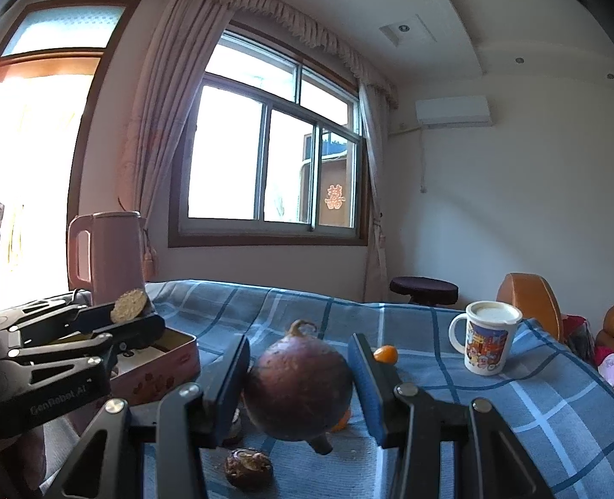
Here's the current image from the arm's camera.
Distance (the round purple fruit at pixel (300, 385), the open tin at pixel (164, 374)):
24 cm.
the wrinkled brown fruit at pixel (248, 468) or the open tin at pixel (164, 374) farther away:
The open tin.
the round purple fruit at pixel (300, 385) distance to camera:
8 cm.
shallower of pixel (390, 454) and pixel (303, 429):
Pixel (303, 429).
